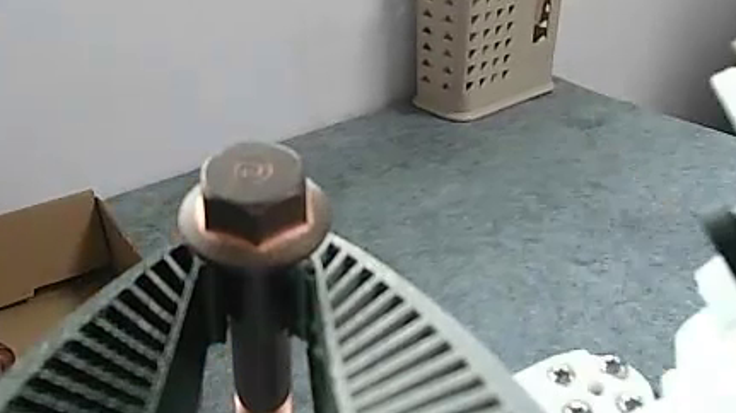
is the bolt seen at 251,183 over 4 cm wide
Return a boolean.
false
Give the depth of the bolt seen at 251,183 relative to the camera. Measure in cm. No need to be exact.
It's 11 cm away.
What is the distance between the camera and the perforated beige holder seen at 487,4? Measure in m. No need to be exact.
Maybe 0.67 m.
